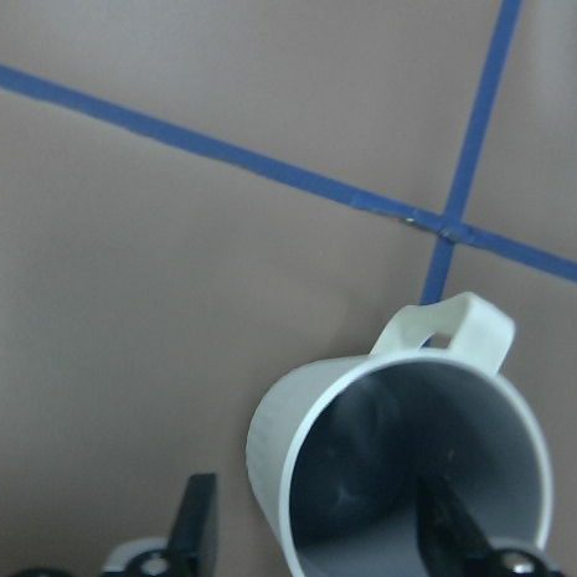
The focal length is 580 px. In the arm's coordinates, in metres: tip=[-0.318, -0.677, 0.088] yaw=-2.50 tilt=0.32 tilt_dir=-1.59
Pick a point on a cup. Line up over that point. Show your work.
Cup: pixel (346, 431)
Where the gripper would land: (268, 468)
Gap right in the image ~ 0.038 m
Gap up in the image ~ 0.012 m
Image right, in the arm's axes = (cos(yaw), sin(yaw)) = (cos(-2.50), sin(-2.50)) = (-0.801, -0.598)
Image up, in the arm's axes = (-sin(yaw), cos(yaw)) = (0.598, -0.801)
Move = gap right * image right + gap up * image up = 0.038 * (-0.801, -0.598) + 0.012 * (0.598, -0.801) = (-0.023, -0.032) m
Goal = tip + move = (-0.318, -0.677) + (-0.023, -0.032) = (-0.341, -0.709) m
Distance to move = sqrt((-0.023)**2 + (-0.032)**2) = 0.039 m
Lined up before moving (within 0.02 m)? 0.039 >= 0.02, so no
